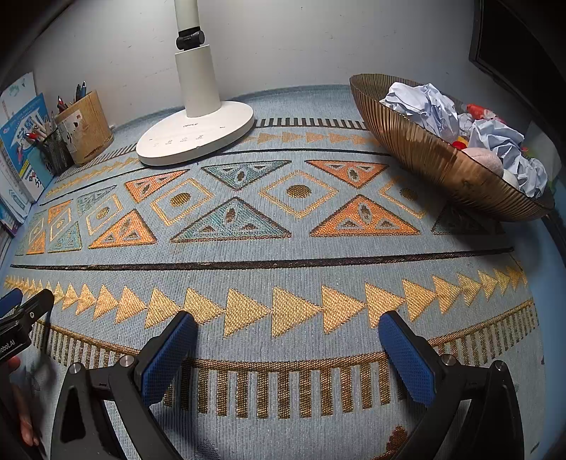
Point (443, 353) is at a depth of 9.6 cm.
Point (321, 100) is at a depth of 28.2 cm.
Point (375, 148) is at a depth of 21.1 cm.
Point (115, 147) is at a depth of 25.4 cm.
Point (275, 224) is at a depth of 15.0 cm.
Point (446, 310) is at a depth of 11.1 cm.
